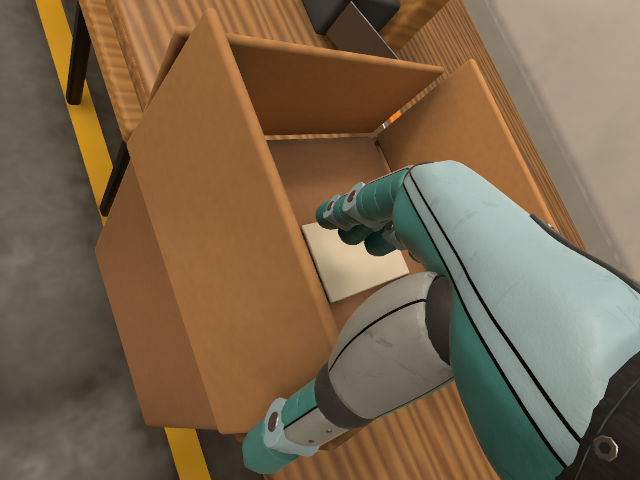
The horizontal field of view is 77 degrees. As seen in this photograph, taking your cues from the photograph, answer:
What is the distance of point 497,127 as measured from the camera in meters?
0.295

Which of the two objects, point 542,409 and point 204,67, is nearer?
point 542,409

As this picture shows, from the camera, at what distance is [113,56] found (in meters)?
0.775

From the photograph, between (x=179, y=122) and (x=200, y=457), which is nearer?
(x=179, y=122)

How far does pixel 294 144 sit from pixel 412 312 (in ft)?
0.806

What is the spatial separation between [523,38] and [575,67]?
0.368m

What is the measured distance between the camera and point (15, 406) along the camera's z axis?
2.895 feet

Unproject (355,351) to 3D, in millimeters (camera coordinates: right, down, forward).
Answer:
(9, 30, 107)

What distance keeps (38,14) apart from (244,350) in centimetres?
151.9

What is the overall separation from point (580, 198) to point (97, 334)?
8.198 feet

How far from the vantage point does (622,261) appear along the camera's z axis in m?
2.275

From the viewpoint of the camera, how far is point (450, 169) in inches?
5.00

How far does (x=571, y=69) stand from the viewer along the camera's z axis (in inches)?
90.02

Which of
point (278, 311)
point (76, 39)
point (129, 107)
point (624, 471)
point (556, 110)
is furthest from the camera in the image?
point (556, 110)

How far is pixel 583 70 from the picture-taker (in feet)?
7.365

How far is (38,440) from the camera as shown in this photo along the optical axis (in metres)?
0.884

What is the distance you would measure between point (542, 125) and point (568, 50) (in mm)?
419

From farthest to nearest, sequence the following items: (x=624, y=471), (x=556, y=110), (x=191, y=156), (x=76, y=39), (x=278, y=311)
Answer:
1. (x=556, y=110)
2. (x=76, y=39)
3. (x=191, y=156)
4. (x=278, y=311)
5. (x=624, y=471)

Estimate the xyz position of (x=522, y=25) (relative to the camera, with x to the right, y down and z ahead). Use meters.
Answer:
(1.231, -1.304, 2.433)

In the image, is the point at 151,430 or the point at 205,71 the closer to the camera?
the point at 205,71

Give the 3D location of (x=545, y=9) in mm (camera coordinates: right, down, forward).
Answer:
(1311, -1340, 2327)

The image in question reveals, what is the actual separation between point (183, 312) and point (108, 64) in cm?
74.1

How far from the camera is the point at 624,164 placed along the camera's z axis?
2185 mm
